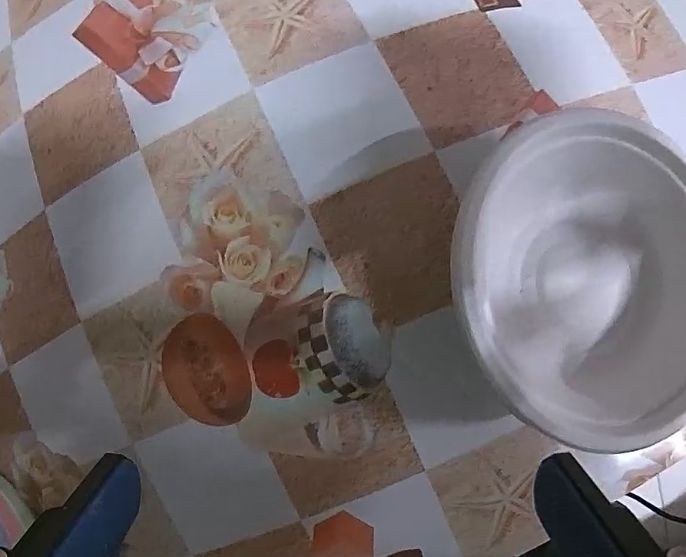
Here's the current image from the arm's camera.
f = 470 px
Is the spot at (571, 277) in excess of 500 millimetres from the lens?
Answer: no
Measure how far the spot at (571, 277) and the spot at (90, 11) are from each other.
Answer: 306 millimetres
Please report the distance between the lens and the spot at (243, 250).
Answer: 213 millimetres
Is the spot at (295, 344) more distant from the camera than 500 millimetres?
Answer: no
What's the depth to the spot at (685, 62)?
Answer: 208 millimetres
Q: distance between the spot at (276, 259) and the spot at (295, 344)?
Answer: 39 millimetres
